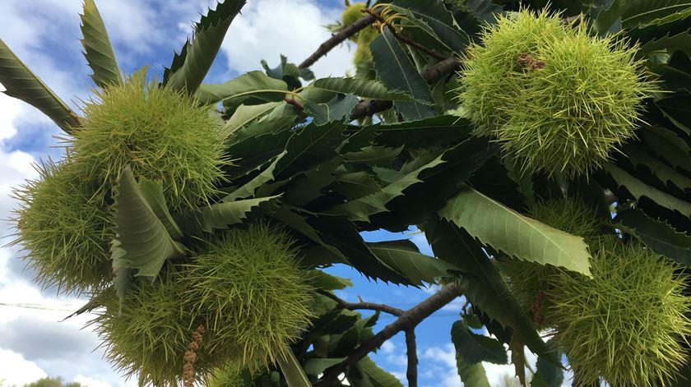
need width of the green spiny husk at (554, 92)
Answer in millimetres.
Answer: about 79 mm
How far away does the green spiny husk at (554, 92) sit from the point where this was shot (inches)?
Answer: about 14 in
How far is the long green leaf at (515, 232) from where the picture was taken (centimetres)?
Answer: about 37 cm
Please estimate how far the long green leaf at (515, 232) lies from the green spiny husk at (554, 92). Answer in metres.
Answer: about 0.06 m
